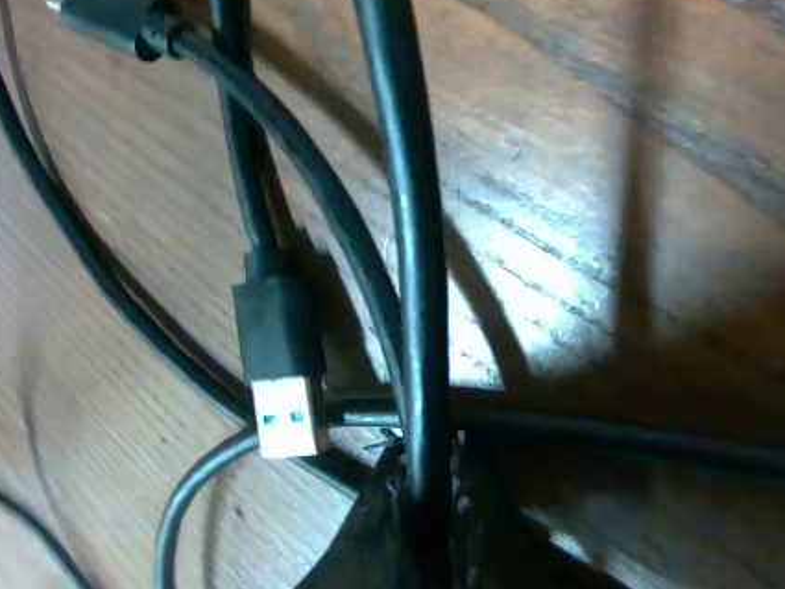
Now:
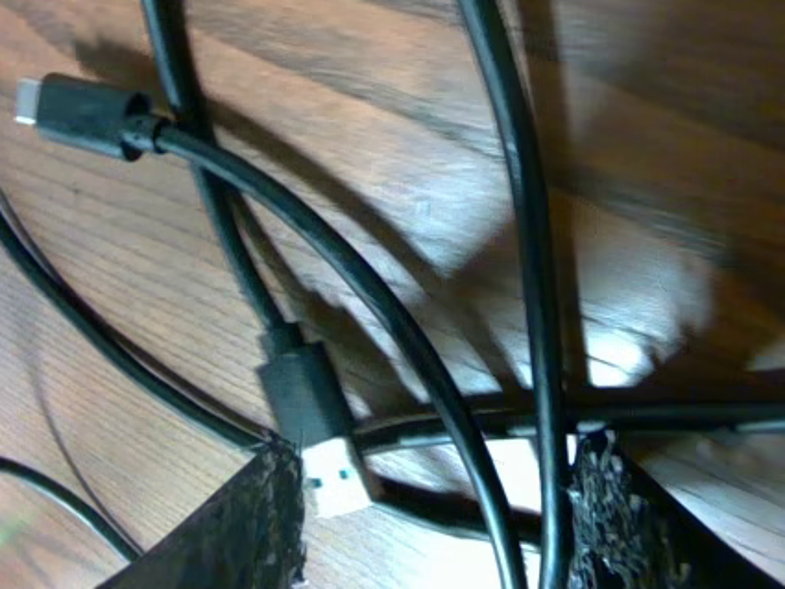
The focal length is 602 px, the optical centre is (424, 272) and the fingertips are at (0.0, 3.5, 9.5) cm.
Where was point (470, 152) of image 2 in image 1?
[595, 98]
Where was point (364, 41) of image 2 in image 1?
out of view
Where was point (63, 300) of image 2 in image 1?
[57, 202]
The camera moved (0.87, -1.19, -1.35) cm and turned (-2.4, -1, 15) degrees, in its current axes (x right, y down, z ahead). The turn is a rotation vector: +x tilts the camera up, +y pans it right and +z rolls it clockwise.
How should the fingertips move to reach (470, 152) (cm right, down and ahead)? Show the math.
Match in image 1: (595, 98)
Lens distortion: small
With the camera's turn undone = (595, 98) rotated by (2.4, 1, -15) degrees = (554, 29)
Shift in y = 29 − 152 = -123 px
Pixels from centre = 29 − 272 = -243 px
Depth = (focal length × move down − pixels from centre × move ahead) / shift = (602 × (-1.19) − (-243) × (-1.35)) / (-123) = (-716.38 − 328.05) / (-123) = -1044.43 / (-123) = 8.5 cm
Right of the camera = (x − centre x) × depth / focal length = (470 − 424) × 8.5 / 602 = 0.6 cm
Down from the camera = (y − centre y) × depth / focal length = (152 − 272) × 8.5 / 602 = -1.7 cm
Offset = (right, down, depth) − fingertips = (0.6, -1.7, 8.5) − (0.0, 3.5, 9.5) = (0.6, -5.2, -1.0) cm
Between the fingers? no
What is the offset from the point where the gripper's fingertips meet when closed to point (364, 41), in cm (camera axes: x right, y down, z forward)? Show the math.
Match in image 1: out of view, so can't triangulate
Depth by eye ≈ 8.4 cm
Right of the camera = (x − centre x) × depth / focal length = (364 − 424) × 8.4 / 602 = -0.8 cm
Down from the camera = (y − centre y) × depth / focal length = (41 − 272) × 8.4 / 602 = -3.2 cm
Offset = (right, down, depth) − fingertips = (-0.8, -3.2, 8.4) − (0.0, 3.5, 9.5) = (-0.8, -6.7, -1.1) cm
Between the fingers? no
